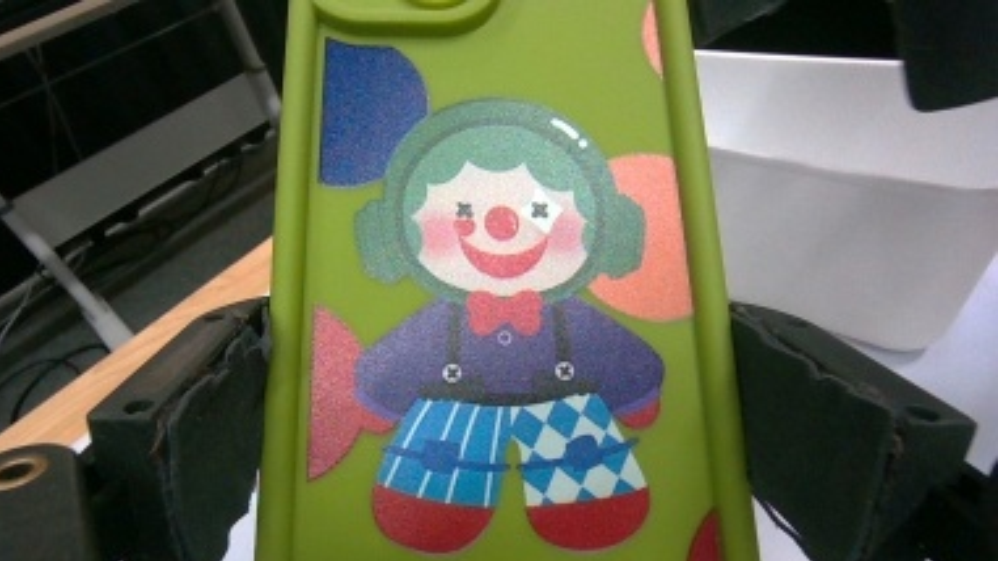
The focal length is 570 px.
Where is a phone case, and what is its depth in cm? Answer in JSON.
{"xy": [506, 481], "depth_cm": 8.2}
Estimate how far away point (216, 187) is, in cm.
208.8
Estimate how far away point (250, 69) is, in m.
1.636
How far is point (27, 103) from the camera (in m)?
1.512
